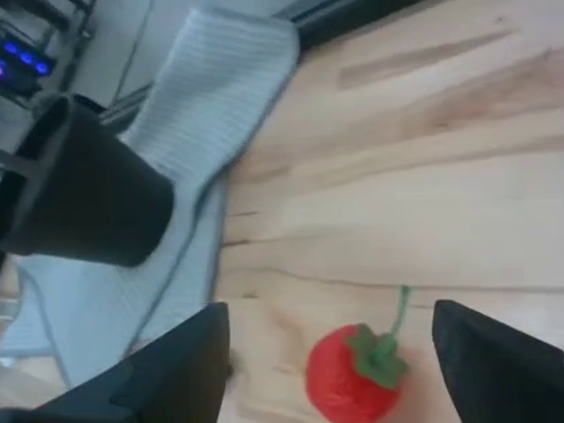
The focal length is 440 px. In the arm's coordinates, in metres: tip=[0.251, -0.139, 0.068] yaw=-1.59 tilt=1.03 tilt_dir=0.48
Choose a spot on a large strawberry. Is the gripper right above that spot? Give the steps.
Large strawberry: at (356, 366)
Where the gripper would land: (456, 372)
Error right in the image ≈ -0.025 m
Error up in the image ≈ 0.000 m
Image right, in the arm's axes = (cos(yaw), sin(yaw)) = (cos(-1.59), sin(-1.59)) = (-0.019, -1.000)
Image up, in the arm's axes = (-sin(yaw), cos(yaw)) = (1.000, -0.019)
Move = error right × image right + error up × image up = -0.025 × (-0.019, -1.000) + 0.000 × (1.000, -0.019) = (0.000, 0.025) m
New position = tip + move = (0.251, -0.139) + (0.000, 0.025) = (0.251, -0.114) m
Distance to move = √(0.000² + 0.025²) = 0.025 m
Lined up (within 0.02 m)? 0.025 ≥ 0.02, so no
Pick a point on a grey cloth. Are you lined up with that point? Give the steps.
Grey cloth: at (110, 304)
Where the gripper would land: (456, 372)
Error right in the image ≈ -0.269 m
Error up in the image ≈ 0.087 m
Image right, in the arm's axes = (cos(yaw), sin(yaw)) = (cos(-1.59), sin(-1.59)) = (-0.019, -1.000)
Image up, in the arm's axes = (-sin(yaw), cos(yaw)) = (1.000, -0.019)
Move = error right × image right + error up × image up = -0.269 × (-0.019, -1.000) + 0.087 × (1.000, -0.019) = (0.092, 0.267) m
New position = tip + move = (0.251, -0.139) + (0.092, 0.267) = (0.343, 0.128) m
Distance to move = √(0.092² + 0.267²) = 0.282 m
Lined up (within 0.02 m)? 0.282 ≥ 0.02, so no
